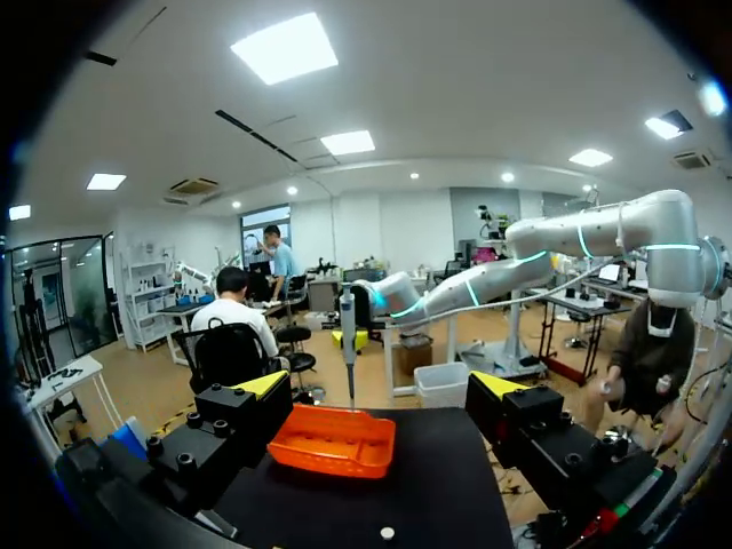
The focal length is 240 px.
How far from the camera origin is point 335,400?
1.93 m

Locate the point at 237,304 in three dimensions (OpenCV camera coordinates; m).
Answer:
(-0.747, 0.101, 1.140)

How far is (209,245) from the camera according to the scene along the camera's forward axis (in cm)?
469.2

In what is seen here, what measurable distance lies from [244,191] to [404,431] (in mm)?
4456

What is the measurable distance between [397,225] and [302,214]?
2.18 m

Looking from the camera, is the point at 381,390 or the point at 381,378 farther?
the point at 381,378

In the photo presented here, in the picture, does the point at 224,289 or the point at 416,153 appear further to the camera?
the point at 416,153

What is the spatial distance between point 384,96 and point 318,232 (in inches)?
149.27

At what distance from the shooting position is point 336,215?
518.2 cm

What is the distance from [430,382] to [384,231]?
385.1 centimetres

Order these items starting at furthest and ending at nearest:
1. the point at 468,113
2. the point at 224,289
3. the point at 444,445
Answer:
1. the point at 468,113
2. the point at 224,289
3. the point at 444,445

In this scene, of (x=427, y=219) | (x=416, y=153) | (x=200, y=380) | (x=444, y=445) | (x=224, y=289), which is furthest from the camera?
(x=427, y=219)

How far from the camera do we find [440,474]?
0.39 metres

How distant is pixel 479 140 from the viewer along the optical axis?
2.63 m

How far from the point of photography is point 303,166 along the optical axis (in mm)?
3363

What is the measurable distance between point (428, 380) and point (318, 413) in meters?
1.42

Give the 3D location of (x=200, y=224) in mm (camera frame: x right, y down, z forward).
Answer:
(-4041, -1401, 4350)

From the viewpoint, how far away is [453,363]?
180.7cm

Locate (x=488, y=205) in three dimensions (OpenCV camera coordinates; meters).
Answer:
(2.491, -1.805, 4.824)

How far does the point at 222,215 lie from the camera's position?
16.843 ft

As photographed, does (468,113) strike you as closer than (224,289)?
No

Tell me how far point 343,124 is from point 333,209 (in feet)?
9.76

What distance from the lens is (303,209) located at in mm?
5205
